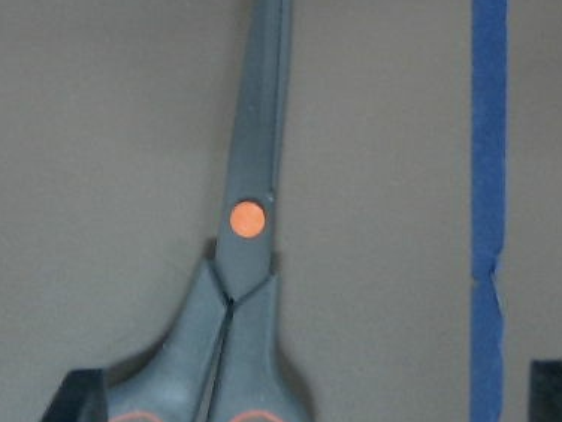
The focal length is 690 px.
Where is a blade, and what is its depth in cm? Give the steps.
Location: (244, 252)
Opposite edges: (236, 108), (283, 114)
Span in pixels = √((283 − 236)² + (114 − 108)²) = 47 px
True span ≈ 1.4 cm
Distance from the camera = focal length × true span ÷ span in pixels = 690 × 1.4 ÷ 47 = 20.6 cm
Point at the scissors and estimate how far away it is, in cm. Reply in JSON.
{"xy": [214, 371], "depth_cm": 20.3}
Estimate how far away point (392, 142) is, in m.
0.199
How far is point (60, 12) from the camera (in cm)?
19.5
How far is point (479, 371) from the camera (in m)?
0.207
